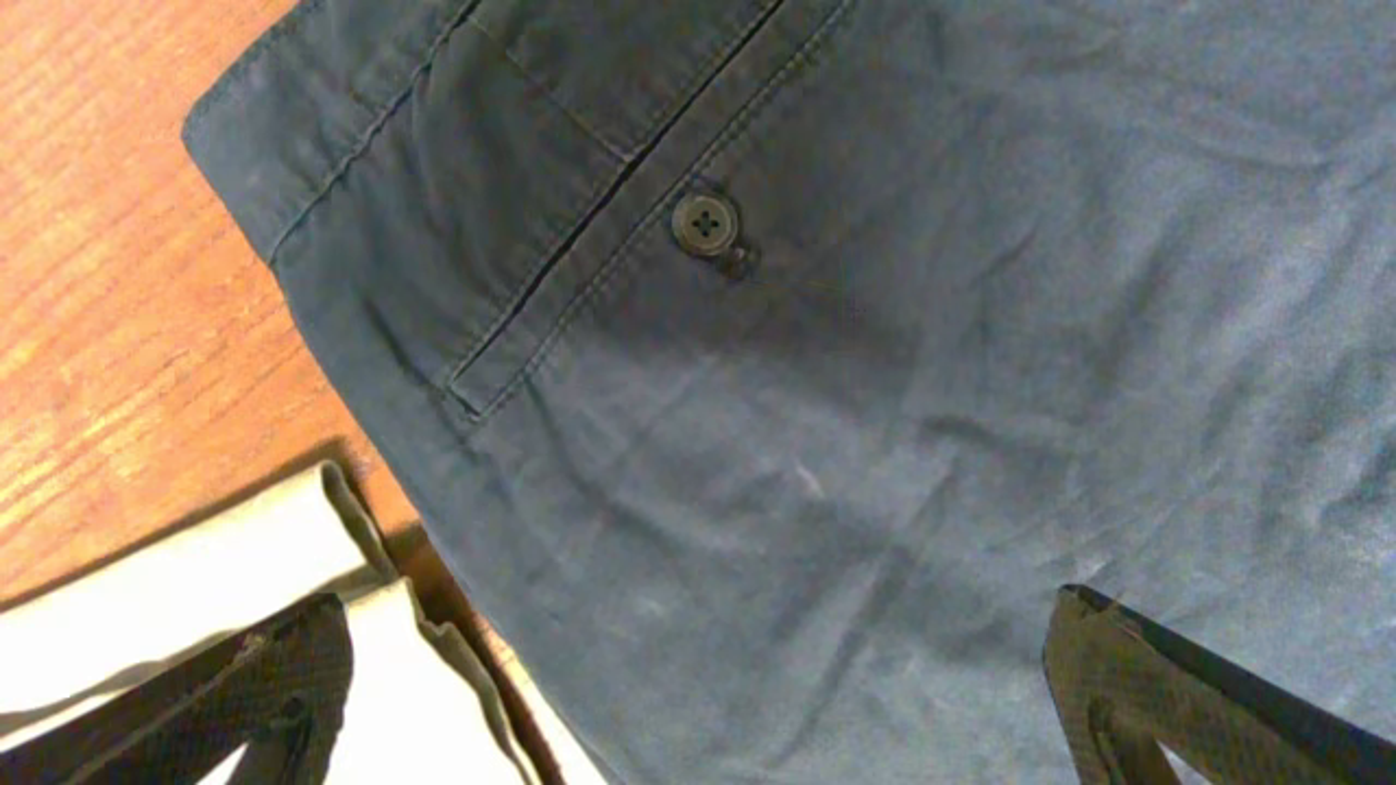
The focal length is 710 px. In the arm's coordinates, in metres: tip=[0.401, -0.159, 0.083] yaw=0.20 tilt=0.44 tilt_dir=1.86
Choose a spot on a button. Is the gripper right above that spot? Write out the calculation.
Button: at (705, 214)
Spot straight below the gripper: (705, 540)
Error right in the picture ≈ 0.000 m
Error up in the picture ≈ 0.077 m
Picture right, in the arm's axes = (cos(yaw), sin(yaw)) = (cos(0.20), sin(0.20)) = (0.980, 0.199)
Picture up, in the arm's axes = (-sin(yaw), cos(yaw)) = (-0.199, 0.980)
Move = error right × picture right + error up × picture up = 0.000 × (0.980, 0.199) + 0.077 × (-0.199, 0.980) = (-0.015, 0.075) m
Goal = tip + move = (0.401, -0.159) + (-0.015, 0.075) = (0.386, -0.084) m
Distance to move = √((-0.015)² + 0.075²) = 0.076 m
Lined up (within 0.02 m)? 0.076 ≥ 0.02, so no
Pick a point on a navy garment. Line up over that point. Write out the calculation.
Navy garment: at (768, 476)
Spot straight below the gripper: (705, 540)
Error right in the picture ≈ 0.015 m
Error up in the picture ≈ 0.016 m
Picture right, in the arm's axes = (cos(yaw), sin(yaw)) = (cos(0.20), sin(0.20)) = (0.980, 0.199)
Picture up, in the arm's axes = (-sin(yaw), cos(yaw)) = (-0.199, 0.980)
Move = error right × picture right + error up × picture up = 0.015 × (0.980, 0.199) + 0.016 × (-0.199, 0.980) = (0.012, 0.019) m
Goal = tip + move = (0.401, -0.159) + (0.012, 0.019) = (0.413, -0.140) m
Distance to move = √(0.012² + 0.019²) = 0.022 m
Lined up before the move (within 0.02 m)? 0.022 ≥ 0.02, so no
